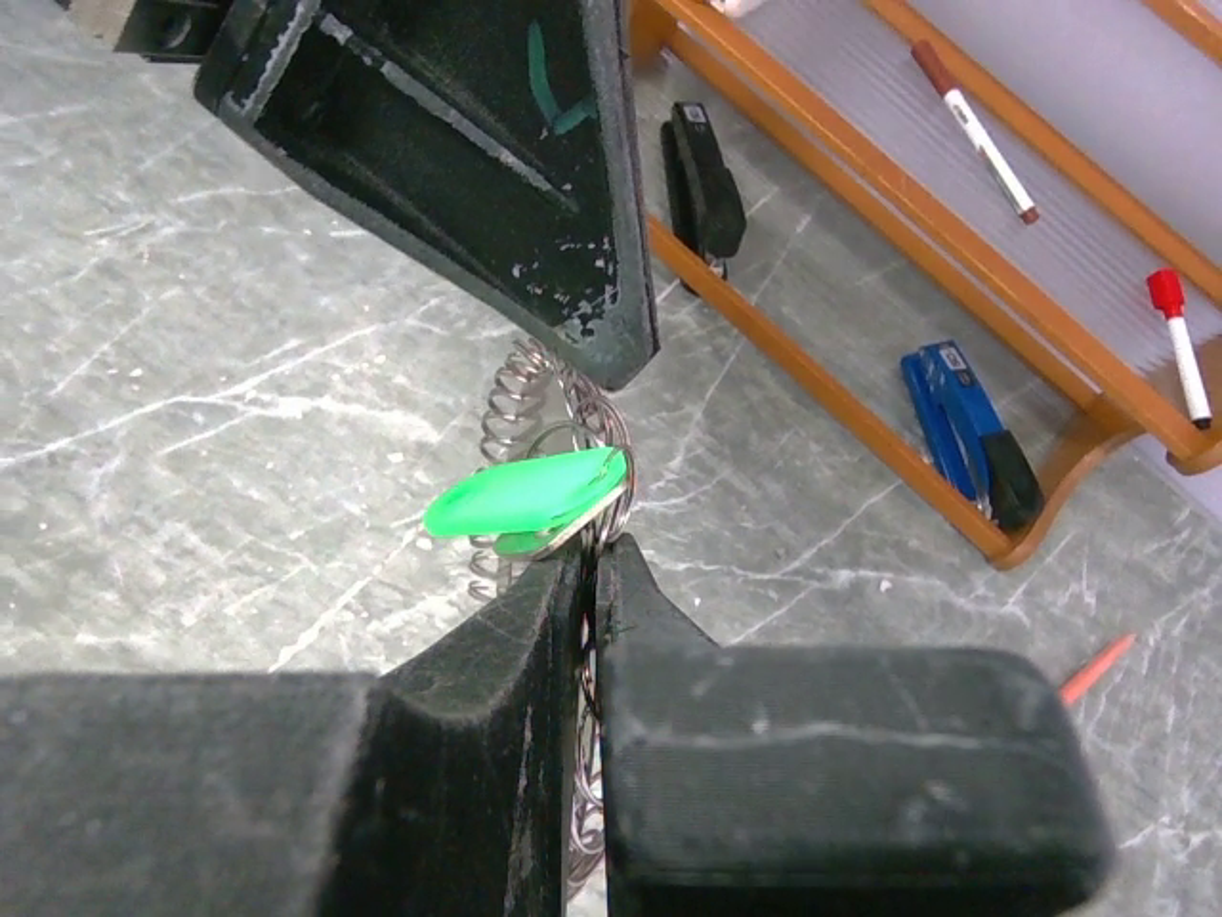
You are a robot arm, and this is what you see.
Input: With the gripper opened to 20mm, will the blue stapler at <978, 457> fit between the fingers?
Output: No.
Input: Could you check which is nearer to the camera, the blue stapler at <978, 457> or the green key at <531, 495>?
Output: green key
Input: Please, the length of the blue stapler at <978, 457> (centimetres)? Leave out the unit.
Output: 15.0
